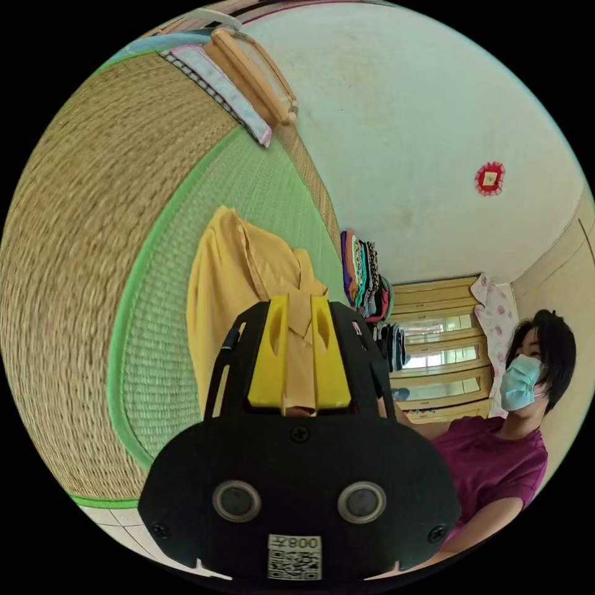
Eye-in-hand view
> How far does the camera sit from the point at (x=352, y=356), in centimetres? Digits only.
7.8
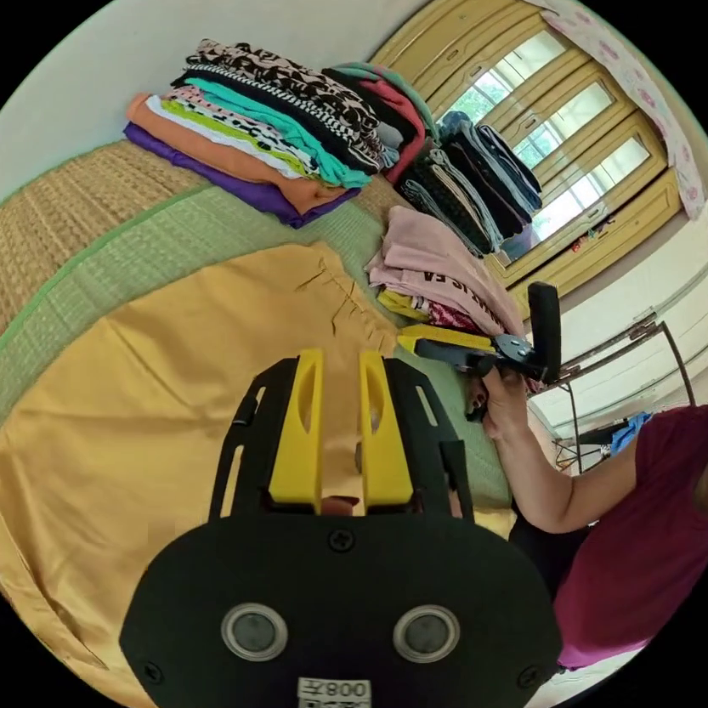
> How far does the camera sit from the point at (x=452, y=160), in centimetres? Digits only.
67.9
